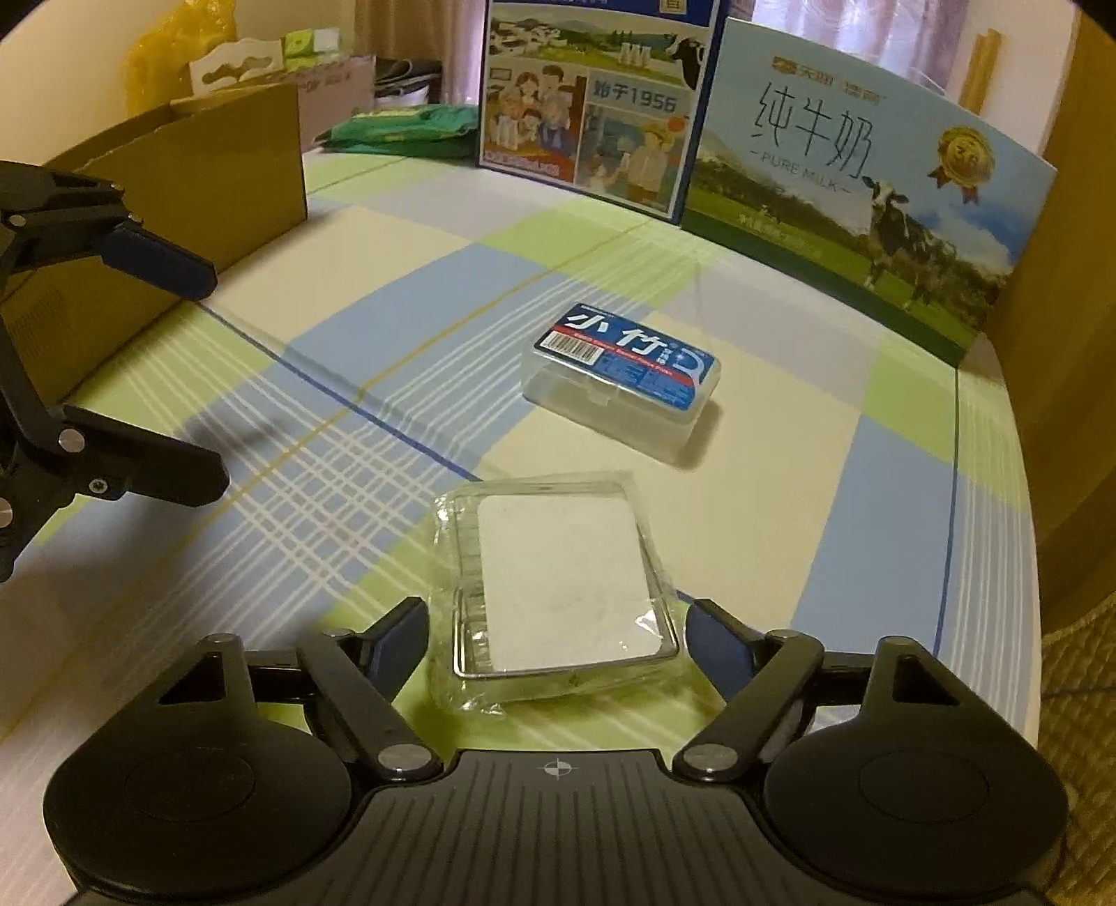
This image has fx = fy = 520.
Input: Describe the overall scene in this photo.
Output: A black gripper reaches over a table covered with a checked cloth in blue, green and cream, with a clear plastic package holding a white panel between its fingers. Just beyond it is a small translucent box with a blue label, and another black gripper comes in from the left. An open brown cardboard box and printed cartons, one labelled pure milk, stand around the far side of the table.
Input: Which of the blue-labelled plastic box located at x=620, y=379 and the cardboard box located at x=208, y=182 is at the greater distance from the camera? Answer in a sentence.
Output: The cardboard box is more distant.
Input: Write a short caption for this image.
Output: Gripper at a clear package on a checked tablecloth
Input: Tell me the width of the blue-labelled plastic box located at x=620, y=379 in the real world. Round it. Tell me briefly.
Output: Something like 8 cm.
